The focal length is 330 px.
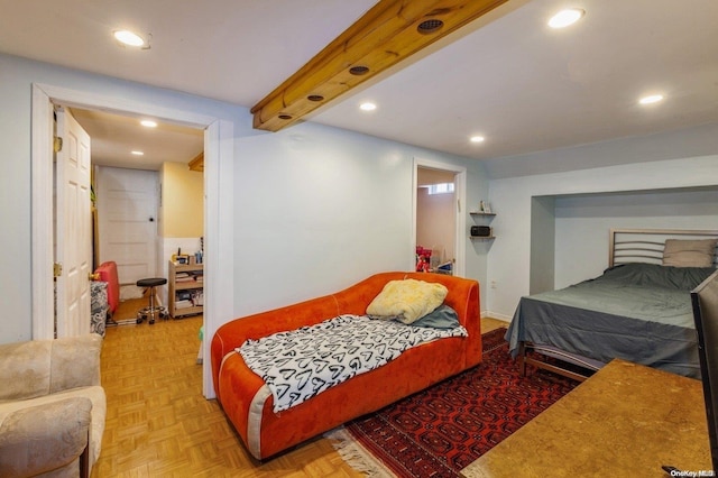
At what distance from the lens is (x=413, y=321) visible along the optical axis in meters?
2.86

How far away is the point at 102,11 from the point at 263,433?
84.8 inches

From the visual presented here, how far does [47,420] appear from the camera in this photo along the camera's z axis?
1.26 m

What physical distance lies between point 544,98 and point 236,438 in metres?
3.10

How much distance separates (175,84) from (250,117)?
57 centimetres

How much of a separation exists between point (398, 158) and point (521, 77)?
1729 millimetres

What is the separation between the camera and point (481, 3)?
1.14 metres

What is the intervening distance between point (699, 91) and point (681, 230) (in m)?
2.23

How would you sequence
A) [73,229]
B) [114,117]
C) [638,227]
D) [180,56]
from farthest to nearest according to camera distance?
1. [638,227]
2. [114,117]
3. [73,229]
4. [180,56]

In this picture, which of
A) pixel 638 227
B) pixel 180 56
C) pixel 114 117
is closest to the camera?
pixel 180 56

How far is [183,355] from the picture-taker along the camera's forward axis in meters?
3.39

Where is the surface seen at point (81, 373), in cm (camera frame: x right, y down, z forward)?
(-153, 74, 184)

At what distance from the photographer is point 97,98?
206 centimetres

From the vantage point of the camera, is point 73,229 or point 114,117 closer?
point 73,229

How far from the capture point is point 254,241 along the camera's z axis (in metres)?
2.69

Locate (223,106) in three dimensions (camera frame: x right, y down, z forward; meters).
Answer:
(-1.03, -1.01, 2.53)

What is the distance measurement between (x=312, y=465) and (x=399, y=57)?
85.5 inches

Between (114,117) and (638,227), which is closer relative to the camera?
(114,117)

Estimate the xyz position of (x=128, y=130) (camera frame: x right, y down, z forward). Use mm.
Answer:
(-2381, -1118, 3445)

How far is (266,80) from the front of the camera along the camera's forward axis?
2143 mm

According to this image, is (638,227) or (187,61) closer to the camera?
(187,61)

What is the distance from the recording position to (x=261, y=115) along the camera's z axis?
251 centimetres

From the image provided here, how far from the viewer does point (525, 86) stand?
2.21 meters
